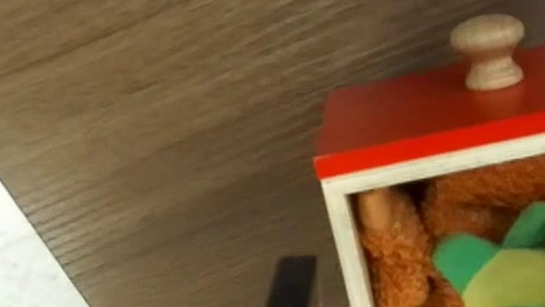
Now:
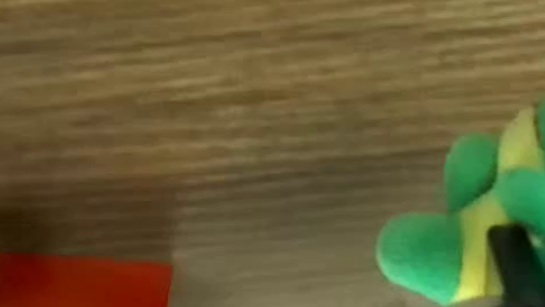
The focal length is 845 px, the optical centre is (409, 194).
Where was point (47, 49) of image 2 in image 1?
out of view
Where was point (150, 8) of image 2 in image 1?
out of view
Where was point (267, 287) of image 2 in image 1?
out of view
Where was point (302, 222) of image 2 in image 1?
out of view
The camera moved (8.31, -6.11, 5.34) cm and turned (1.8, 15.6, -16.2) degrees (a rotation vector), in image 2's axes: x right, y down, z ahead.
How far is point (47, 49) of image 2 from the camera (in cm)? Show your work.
Match in image 1: out of view, so can't triangulate
Depth by eye ~ 24.1 cm
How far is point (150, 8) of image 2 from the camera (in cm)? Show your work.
Match in image 1: out of view, so can't triangulate
Depth by eye ~ 24.0 cm
